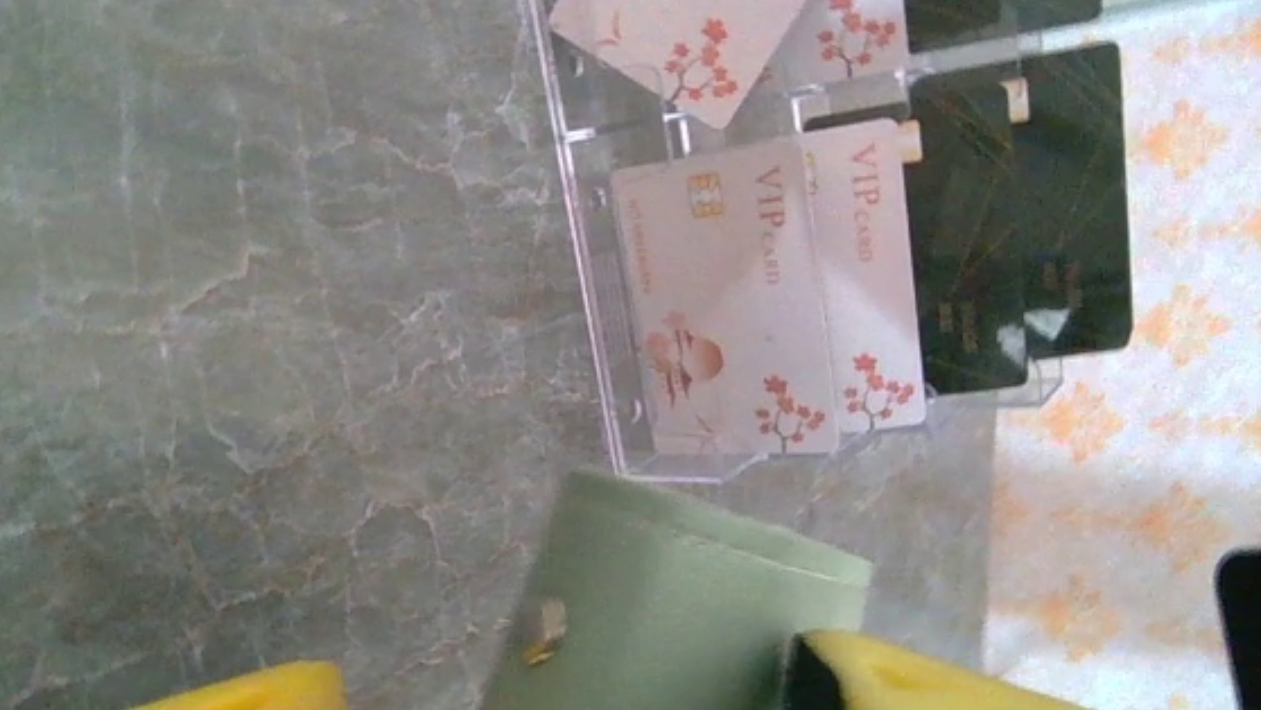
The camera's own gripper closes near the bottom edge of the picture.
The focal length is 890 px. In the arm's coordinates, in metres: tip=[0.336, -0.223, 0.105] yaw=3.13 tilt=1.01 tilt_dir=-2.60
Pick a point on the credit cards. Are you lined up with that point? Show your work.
Credit cards: pixel (837, 238)
Where the gripper would land, going straight down: (565, 679)
Error right in the image ≈ 0.164 m
Error up in the image ≈ 0.065 m
Image right, in the arm's axes = (cos(yaw), sin(yaw)) = (cos(3.13), sin(3.13)) = (-1.000, 0.012)
Image up, in the arm's axes = (-sin(yaw), cos(yaw)) = (-0.012, -1.000)
Move = error right · image right + error up · image up = 0.164 · (-1.000, 0.012) + 0.065 · (-0.012, -1.000) = (-0.165, -0.063) m
Target = tip + move = (0.336, -0.223) + (-0.165, -0.063) = (0.171, -0.286) m
Distance to move = √((-0.165)² + (-0.063)²) = 0.177 m
Lined up (within 0.02 m)? 0.177 ≥ 0.02, so no
